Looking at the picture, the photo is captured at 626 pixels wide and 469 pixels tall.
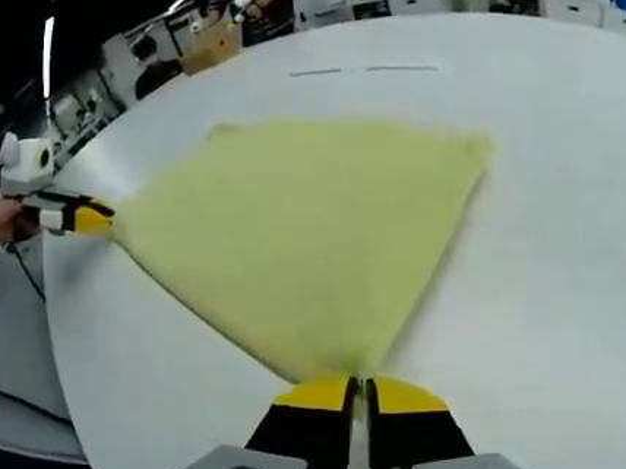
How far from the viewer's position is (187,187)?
0.319m

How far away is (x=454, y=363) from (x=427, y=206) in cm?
9.1

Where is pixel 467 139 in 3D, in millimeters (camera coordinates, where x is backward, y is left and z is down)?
(-211, -118, -75)

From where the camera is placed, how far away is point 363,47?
55.4cm

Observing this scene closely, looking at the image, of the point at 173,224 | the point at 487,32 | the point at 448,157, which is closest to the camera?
the point at 448,157

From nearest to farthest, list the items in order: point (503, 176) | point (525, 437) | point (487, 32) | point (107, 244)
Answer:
point (525, 437)
point (503, 176)
point (107, 244)
point (487, 32)

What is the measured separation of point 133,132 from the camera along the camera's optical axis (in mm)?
778

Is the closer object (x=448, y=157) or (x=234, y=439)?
(x=234, y=439)

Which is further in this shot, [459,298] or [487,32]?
[487,32]

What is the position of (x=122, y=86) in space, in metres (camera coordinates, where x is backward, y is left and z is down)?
(-4.048, 3.288, -2.409)

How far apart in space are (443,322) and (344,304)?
0.049m

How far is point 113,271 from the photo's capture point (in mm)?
273

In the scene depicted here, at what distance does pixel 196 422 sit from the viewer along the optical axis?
5.42 inches

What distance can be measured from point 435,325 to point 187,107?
0.755 meters

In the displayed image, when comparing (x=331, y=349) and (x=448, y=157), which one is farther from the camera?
(x=448, y=157)

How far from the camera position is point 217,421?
0.135 metres

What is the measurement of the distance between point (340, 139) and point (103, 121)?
18.371 feet

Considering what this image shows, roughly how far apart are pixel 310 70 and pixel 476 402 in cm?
56.9

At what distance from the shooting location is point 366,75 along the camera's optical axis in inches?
16.17

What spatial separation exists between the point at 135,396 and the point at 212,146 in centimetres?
30.9

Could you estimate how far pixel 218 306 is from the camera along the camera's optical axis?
0.180m

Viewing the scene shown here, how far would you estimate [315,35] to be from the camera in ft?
2.846

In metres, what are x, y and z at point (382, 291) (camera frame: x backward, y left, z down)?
(-0.146, -0.033, 0.028)
